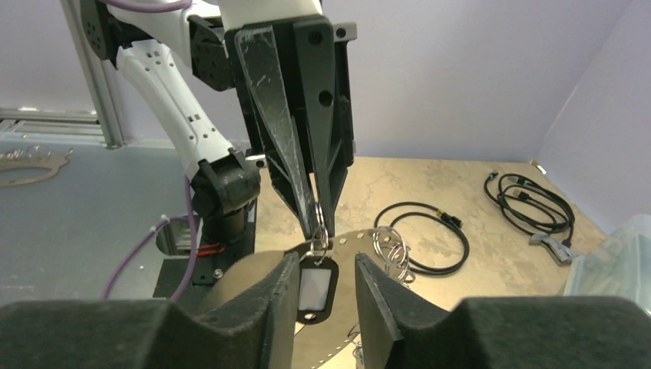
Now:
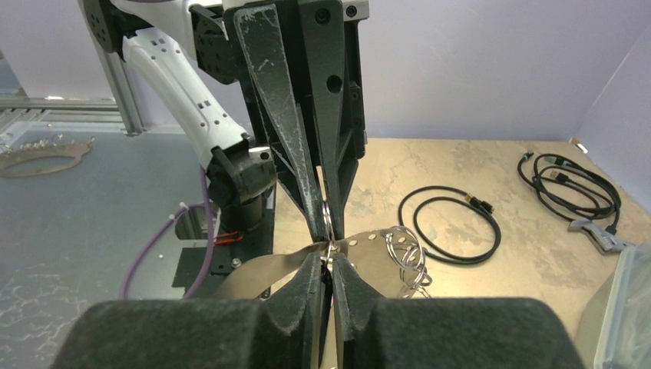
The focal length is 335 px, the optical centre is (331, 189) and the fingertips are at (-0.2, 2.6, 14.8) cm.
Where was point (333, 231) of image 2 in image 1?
[326, 229]
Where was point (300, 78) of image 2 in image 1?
[294, 93]
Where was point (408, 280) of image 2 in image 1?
[393, 276]
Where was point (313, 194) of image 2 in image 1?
[306, 198]
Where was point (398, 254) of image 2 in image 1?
[383, 251]
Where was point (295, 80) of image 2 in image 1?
[289, 95]
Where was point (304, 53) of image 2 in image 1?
[298, 70]
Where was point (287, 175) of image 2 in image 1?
[281, 181]
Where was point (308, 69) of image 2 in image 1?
[302, 85]
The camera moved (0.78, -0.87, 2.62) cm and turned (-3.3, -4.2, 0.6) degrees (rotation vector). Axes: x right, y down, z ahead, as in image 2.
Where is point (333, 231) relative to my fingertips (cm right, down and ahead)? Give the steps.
In image 1: (326, 229)
Lens distortion: small
With the camera's turn undone = (326, 229) rotated by (3.3, 4.2, -0.6) degrees = (351, 210)
Shift in y = 210 - 231 = -21 px
Pixels from centre = 210 - 189 = 21 px
Depth = (focal length * move down - pixels from centre * move ahead) / shift = (335 * (-0.87) - 21 * 2.62) / (-21) = (-291.45 - 55.02) / (-21) = -346.47 / (-21) = 16.5 cm
Right of the camera = (x - centre x) * depth / focal length = (333 - 331) * 16.5 / 335 = 0.1 cm
Down from the camera = (y - centre y) * depth / focal length = (231 - 189) * 16.5 / 335 = 2.1 cm
From the fingertips = (right, down, depth) - fingertips = (0.1, 2.1, 16.5) - (-0.2, 2.6, 14.8) = (0.3, -0.5, 1.7) cm
Between the fingers? no
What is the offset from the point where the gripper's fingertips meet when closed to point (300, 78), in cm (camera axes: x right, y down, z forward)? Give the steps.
In image 1: (294, 93)
Lens distortion: small
With the camera's turn undone = (294, 93) rotated by (3.3, 4.2, -0.6) degrees = (317, 73)
Shift in x = 317 - 300 = 17 px
Pixels from centre = 317 - 331 = -14 px
Depth = (focal length * move right - pixels from centre * move ahead) / shift = (335 * 0.78 - (-14) * 2.62) / 17 = (261.3 - (-36.68)) / 17 = 297.98 / 17 = 17.5 cm
Right of the camera = (x - centre x) * depth / focal length = (300 - 331) * 17.5 / 335 = -1.6 cm
Down from the camera = (y - centre y) * depth / focal length = (78 - 189) * 17.5 / 335 = -5.8 cm
From the fingertips = (right, down, depth) - fingertips = (-1.6, -5.8, 17.5) - (-0.2, 2.6, 14.8) = (-1.4, -8.4, 2.7) cm
Between the fingers? no
